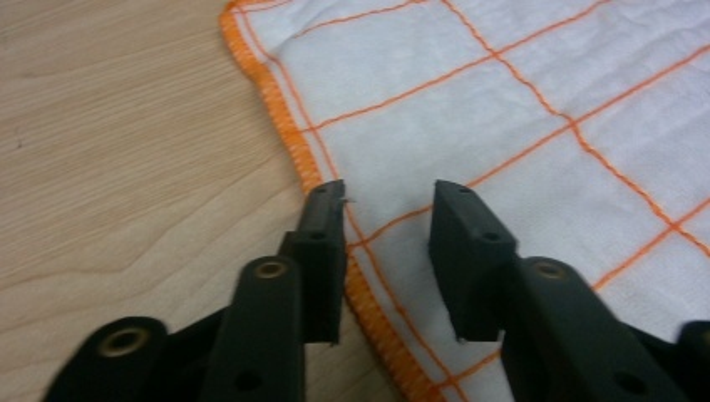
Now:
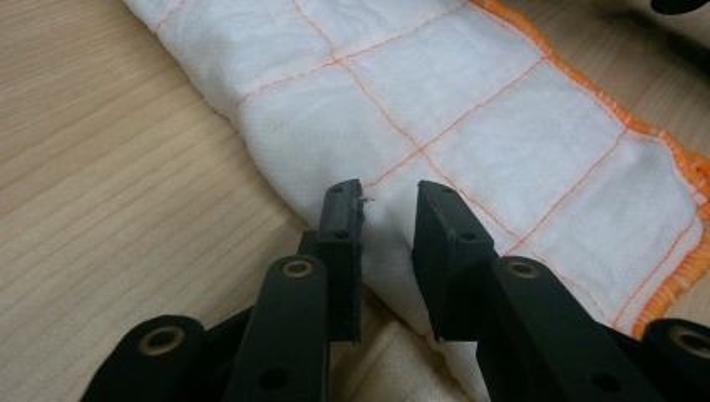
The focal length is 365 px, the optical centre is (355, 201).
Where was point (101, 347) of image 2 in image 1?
hidden
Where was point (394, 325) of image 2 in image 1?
moved
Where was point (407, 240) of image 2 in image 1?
moved
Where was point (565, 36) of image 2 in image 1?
out of view
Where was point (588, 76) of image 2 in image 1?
out of view
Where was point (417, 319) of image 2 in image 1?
moved
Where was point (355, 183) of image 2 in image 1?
on the gripper
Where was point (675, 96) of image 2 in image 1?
out of view
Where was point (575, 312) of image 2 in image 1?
on the gripper
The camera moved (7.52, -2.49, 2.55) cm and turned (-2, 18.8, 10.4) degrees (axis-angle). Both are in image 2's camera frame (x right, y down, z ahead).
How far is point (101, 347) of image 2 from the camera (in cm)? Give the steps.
Match in image 1: hidden, so can't triangulate
Depth by eye ~ 9.2 cm
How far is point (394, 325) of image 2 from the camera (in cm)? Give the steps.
Match in image 1: it moved, so can't triangulate
Depth by eye ~ 10.1 cm
